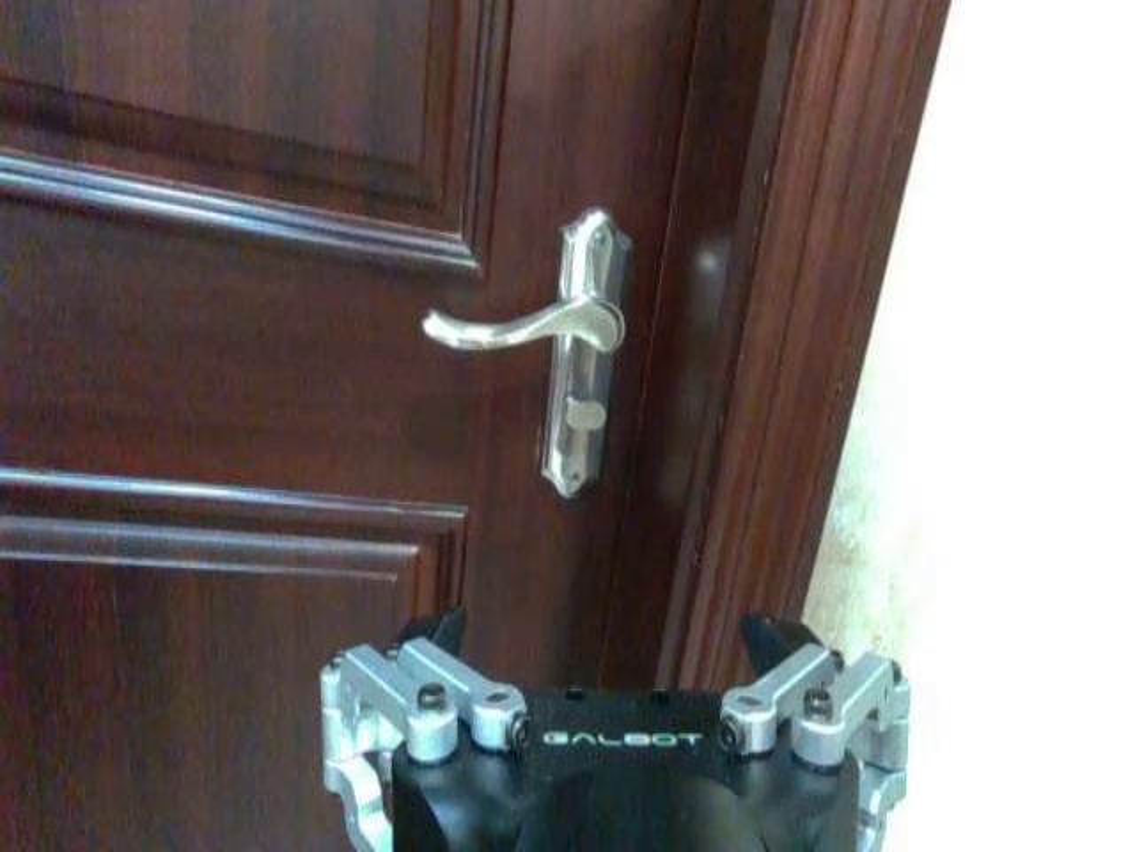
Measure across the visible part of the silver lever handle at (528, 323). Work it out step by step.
Physical size ≈ 12.8 cm
Opposite edges: (422, 322), (623, 325)
Apparent size = √((623 - 422)² + (325 - 322)²) = 201 px
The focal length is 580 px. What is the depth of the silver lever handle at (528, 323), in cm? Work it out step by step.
Distance = focal length · physical size / apparent size = 580 · 12.8 / 201 = 36.9 cm
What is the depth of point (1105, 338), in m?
0.39
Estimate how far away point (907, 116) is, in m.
0.30
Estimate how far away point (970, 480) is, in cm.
40.5
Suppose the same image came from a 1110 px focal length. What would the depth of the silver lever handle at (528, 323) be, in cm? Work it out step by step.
Distance = focal length · physical size / apparent size = 1110 · 12.8 / 201 = 70.7 cm
